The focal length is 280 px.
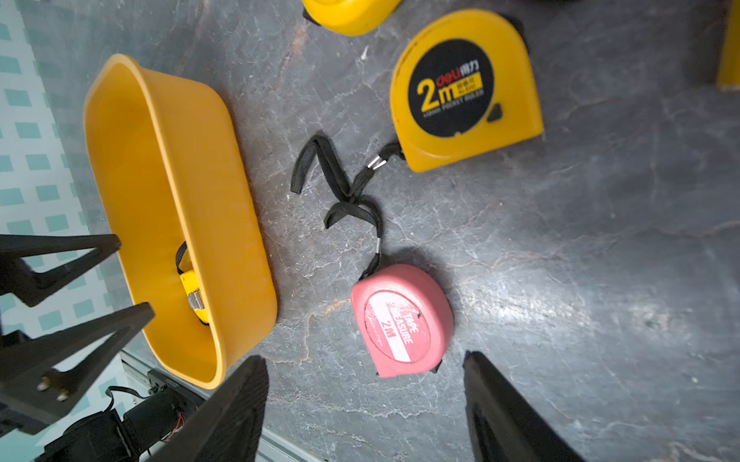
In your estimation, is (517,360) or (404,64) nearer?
(404,64)

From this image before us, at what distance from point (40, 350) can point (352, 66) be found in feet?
0.83

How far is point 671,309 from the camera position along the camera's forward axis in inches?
4.59

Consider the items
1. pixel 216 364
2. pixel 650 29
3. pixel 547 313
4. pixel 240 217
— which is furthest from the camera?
pixel 216 364

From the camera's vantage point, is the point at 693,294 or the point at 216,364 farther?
the point at 216,364

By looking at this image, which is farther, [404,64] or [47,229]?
[47,229]

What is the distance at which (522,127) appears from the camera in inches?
4.18

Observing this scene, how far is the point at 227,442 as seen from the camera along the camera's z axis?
3.03 inches

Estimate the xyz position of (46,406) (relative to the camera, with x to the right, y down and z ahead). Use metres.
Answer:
(-0.211, 0.107, 0.181)

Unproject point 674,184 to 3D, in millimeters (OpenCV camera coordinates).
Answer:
(114, -16, 107)

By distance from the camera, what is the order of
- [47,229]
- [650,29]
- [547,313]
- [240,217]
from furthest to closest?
[47,229]
[240,217]
[547,313]
[650,29]

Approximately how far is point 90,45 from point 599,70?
0.56 meters

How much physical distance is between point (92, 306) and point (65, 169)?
0.931 feet

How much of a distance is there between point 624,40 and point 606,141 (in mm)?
34

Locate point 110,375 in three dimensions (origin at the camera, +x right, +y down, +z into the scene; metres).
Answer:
(-0.601, 0.311, 0.643)

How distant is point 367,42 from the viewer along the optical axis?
15.5cm

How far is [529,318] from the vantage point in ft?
0.48

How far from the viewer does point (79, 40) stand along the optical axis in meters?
0.38

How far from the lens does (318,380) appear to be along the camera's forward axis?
0.835ft

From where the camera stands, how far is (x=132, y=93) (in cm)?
22.6

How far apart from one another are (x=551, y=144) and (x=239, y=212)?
8.26 inches

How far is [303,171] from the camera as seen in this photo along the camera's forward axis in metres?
0.20

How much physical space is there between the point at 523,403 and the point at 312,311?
0.602 ft
